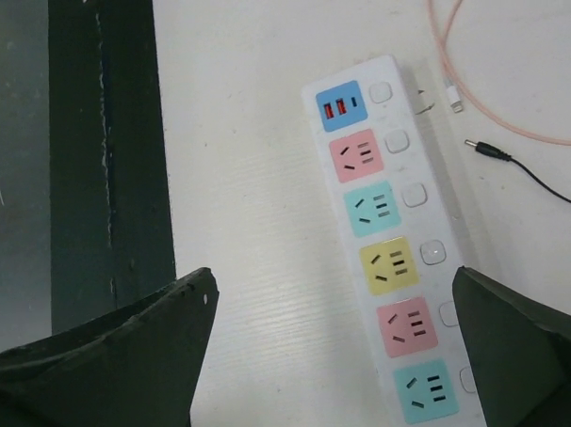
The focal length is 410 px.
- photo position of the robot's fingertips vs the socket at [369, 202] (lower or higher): Lower.
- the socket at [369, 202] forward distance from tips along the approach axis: 4.5in.
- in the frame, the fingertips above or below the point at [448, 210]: Below.
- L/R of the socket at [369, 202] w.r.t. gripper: Right.
